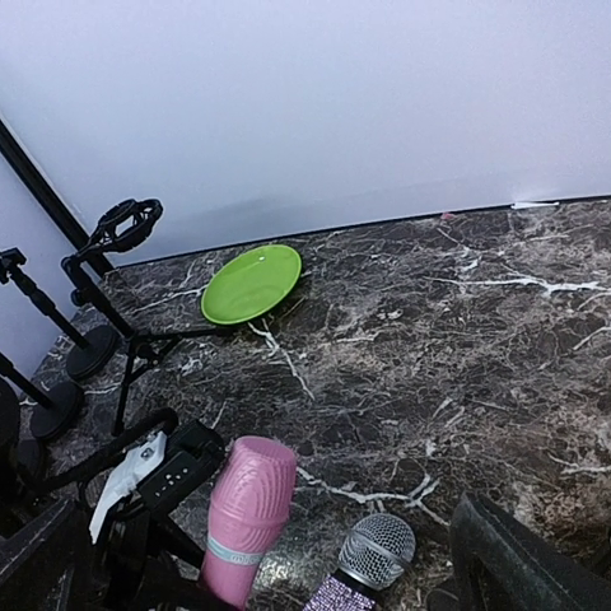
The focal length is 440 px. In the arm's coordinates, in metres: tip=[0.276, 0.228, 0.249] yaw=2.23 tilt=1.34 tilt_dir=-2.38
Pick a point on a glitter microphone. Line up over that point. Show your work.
Glitter microphone: at (250, 505)
Spot straight below the gripper: below the picture
Error right in the picture ≈ -0.057 m
Error up in the picture ≈ 0.056 m
Picture right, in the arm's axes = (cos(yaw), sin(yaw)) = (cos(2.23), sin(2.23)) = (-0.612, 0.790)
Picture up, in the arm's axes = (-sin(yaw), cos(yaw)) = (-0.790, -0.612)
Move = error right × picture right + error up × picture up = -0.057 × (-0.612, 0.790) + 0.056 × (-0.790, -0.612) = (-0.009, -0.079) m
Target = tip + move = (0.276, 0.228) + (-0.009, -0.079) = (0.267, 0.149) m
Distance to move = √((-0.009)² + (-0.079)²) = 0.080 m
Lined up already (within 0.02 m)? 0.080 ≥ 0.02, so no
